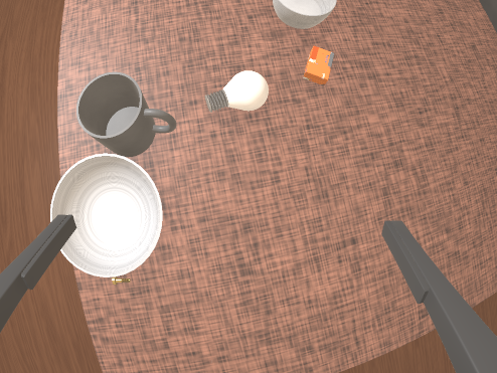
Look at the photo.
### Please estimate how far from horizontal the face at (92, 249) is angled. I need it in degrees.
44°

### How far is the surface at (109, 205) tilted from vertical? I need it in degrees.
90°

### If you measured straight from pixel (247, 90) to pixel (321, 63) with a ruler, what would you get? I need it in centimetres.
13.7 cm

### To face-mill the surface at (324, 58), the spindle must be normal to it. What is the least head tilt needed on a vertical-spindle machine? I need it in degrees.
0°

